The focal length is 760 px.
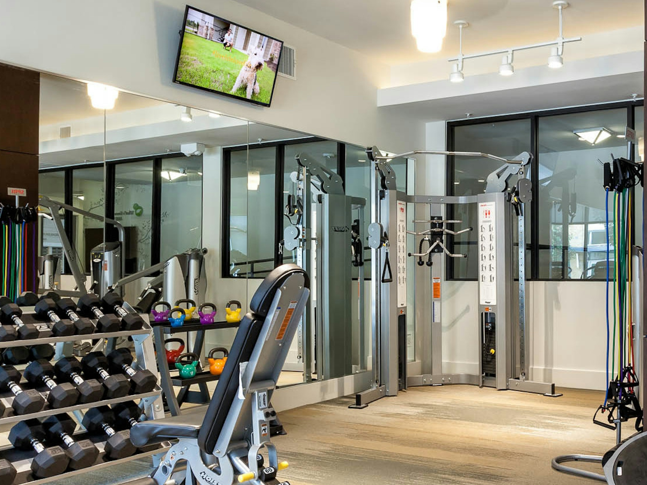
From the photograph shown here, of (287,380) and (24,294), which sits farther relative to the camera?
(287,380)

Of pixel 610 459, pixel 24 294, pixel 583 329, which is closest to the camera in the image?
pixel 610 459

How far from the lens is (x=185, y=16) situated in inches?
194

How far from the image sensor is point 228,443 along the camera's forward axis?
3065 mm

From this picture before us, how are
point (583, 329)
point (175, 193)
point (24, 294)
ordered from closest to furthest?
point (24, 294) < point (175, 193) < point (583, 329)

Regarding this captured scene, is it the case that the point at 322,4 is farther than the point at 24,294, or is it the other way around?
the point at 322,4

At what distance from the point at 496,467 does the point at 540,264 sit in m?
3.08

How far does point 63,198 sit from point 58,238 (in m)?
0.22

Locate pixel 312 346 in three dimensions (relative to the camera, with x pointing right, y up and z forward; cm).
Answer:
(-7, -81, 606)

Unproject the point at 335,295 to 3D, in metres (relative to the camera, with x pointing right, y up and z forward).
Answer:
(0.12, -0.43, 6.20)

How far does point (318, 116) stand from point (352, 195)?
0.81 meters

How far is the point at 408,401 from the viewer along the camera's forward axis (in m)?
5.96

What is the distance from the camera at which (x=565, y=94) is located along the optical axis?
5940 mm

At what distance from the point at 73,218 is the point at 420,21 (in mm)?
2225

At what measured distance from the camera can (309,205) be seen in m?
6.03

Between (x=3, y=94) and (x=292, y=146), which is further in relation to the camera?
(x=292, y=146)

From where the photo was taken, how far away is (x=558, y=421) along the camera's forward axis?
16.3ft

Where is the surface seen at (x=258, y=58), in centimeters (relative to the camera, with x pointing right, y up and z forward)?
(-42, 128, 542)

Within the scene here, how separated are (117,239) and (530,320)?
363 centimetres

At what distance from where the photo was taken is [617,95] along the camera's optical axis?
233 inches

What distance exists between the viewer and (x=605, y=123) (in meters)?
6.33

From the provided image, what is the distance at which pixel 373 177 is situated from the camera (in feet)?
20.9

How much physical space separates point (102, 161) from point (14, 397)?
1.47 m
